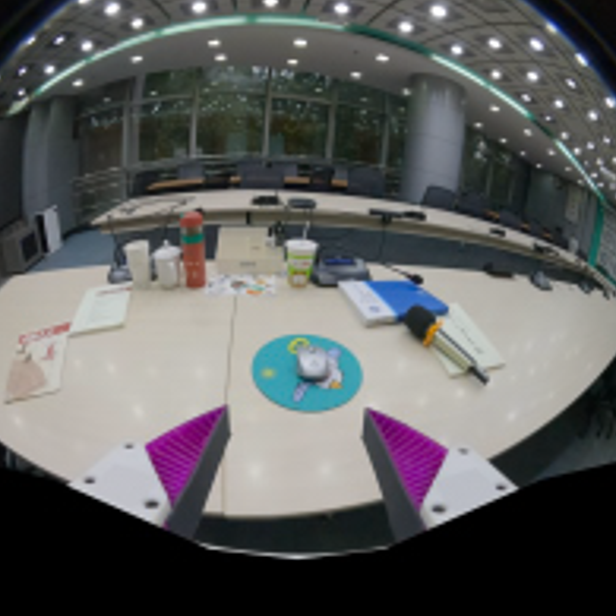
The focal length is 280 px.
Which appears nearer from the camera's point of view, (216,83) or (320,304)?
(320,304)

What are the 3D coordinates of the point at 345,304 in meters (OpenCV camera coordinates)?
(0.108, -0.009, 0.783)

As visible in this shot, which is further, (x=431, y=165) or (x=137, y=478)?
(x=431, y=165)

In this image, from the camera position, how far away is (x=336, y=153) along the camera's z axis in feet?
16.320

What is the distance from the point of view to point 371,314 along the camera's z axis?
2.298 feet

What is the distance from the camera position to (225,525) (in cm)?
81.7

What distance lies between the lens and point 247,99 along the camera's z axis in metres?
3.975

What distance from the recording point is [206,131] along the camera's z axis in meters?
4.133

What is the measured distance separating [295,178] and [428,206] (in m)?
1.969

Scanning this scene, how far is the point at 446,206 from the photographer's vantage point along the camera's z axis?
3.363 meters

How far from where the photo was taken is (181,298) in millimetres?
729

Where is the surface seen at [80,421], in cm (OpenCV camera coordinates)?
(-41.0, 20.8, 33.4)

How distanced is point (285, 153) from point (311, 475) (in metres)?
5.501

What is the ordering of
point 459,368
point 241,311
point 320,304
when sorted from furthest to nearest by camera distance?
point 320,304
point 241,311
point 459,368

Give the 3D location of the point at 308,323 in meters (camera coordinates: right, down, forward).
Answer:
(0.000, 0.039, 0.686)

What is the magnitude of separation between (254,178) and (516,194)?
8.579 meters

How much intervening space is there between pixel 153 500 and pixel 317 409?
1.376 feet

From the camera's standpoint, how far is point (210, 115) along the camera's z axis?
3970 mm

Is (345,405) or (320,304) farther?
(320,304)

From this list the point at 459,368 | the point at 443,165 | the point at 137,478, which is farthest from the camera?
the point at 443,165

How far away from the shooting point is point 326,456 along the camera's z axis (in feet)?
1.251

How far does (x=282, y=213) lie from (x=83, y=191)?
4.931m

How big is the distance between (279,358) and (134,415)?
31.3cm
